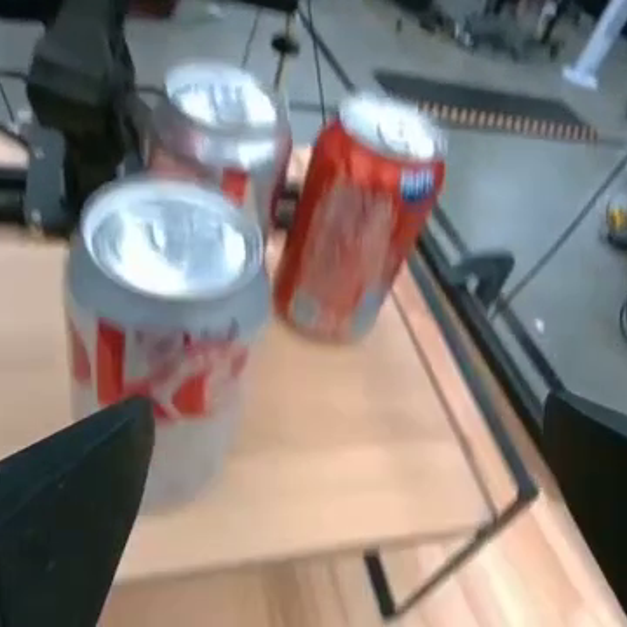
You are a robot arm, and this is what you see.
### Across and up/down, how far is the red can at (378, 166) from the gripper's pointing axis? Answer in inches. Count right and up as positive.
(0.9, 1.2)

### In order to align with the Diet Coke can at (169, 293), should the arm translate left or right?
left

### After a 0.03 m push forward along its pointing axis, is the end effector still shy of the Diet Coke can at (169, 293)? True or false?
true

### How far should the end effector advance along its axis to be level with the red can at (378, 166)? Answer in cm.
16.3

